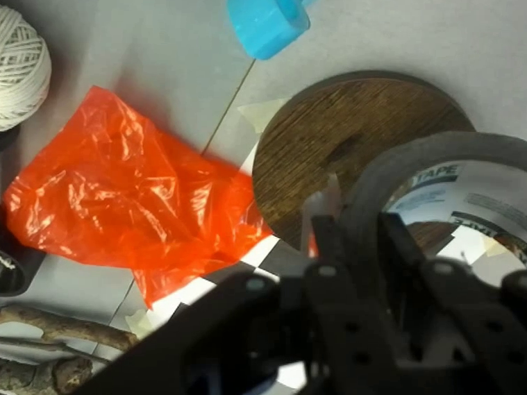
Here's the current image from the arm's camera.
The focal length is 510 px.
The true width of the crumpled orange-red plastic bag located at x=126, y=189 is 18 centimetres.
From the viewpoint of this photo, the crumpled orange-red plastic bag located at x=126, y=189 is 39 centimetres away.
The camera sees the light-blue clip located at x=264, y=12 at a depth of 22 centimetres.
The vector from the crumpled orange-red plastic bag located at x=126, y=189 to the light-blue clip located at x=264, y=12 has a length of 22 centimetres.
